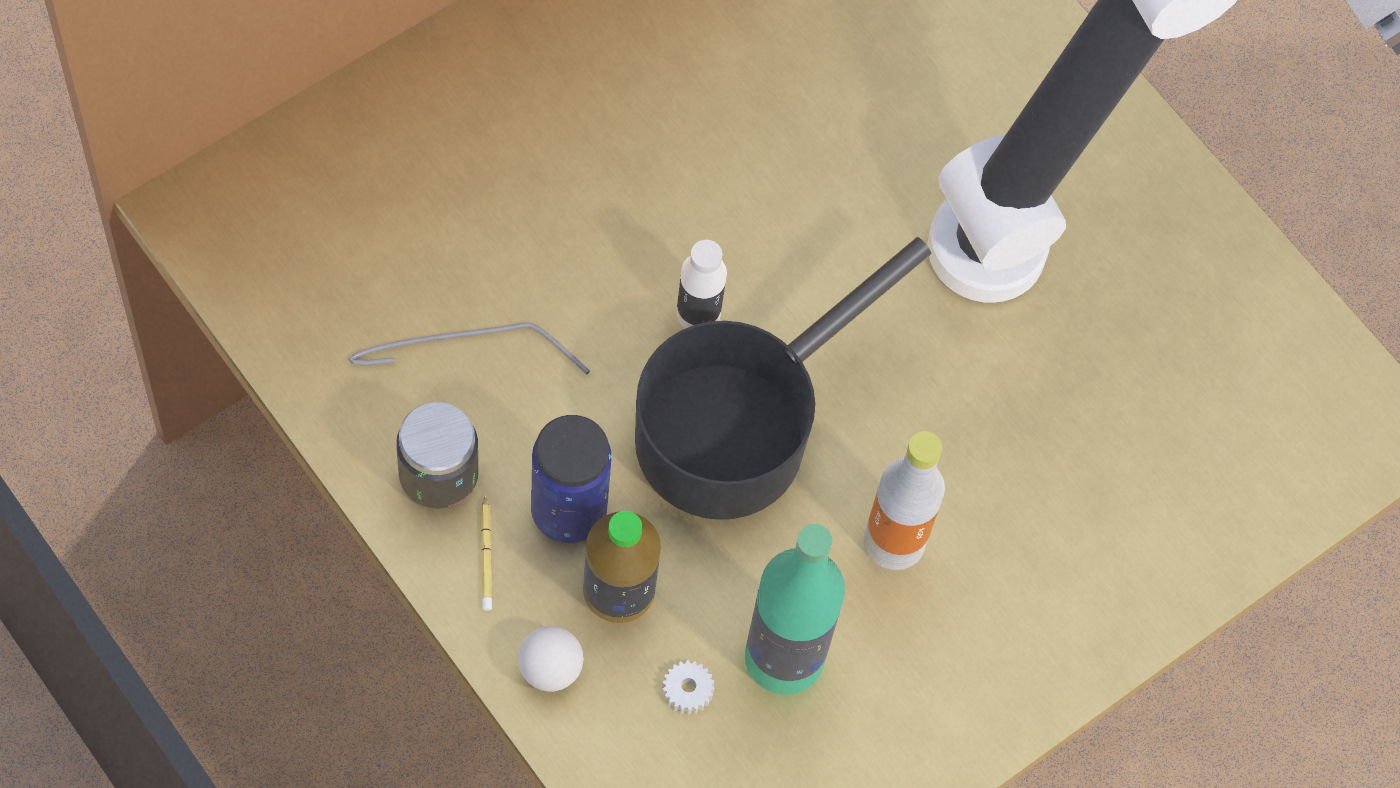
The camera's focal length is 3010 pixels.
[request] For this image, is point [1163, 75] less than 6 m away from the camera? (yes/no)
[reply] yes
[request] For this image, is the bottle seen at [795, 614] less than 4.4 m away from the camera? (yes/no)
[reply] yes
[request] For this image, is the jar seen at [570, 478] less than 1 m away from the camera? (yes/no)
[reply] no
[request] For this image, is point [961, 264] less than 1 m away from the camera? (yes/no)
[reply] no
